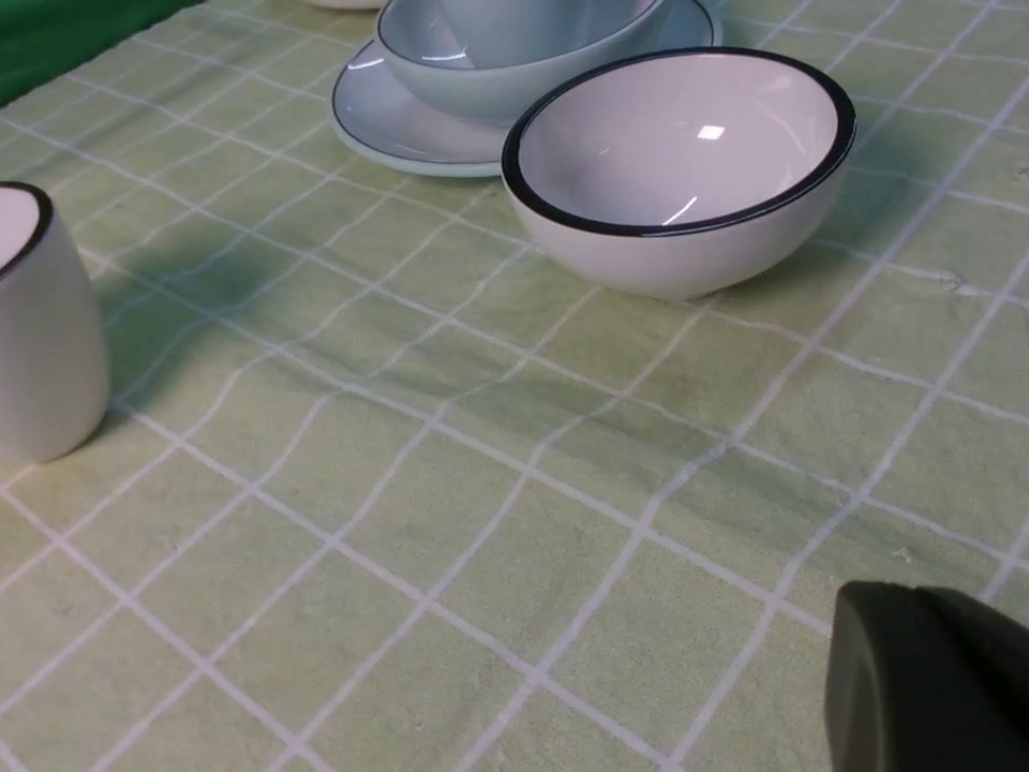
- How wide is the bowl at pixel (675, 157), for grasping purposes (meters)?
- 0.110 meters
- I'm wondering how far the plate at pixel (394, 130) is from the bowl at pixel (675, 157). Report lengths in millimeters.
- 145 millimeters
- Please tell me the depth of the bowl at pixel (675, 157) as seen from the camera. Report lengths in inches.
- 13.8 inches
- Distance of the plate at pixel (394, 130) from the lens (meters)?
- 0.434 meters
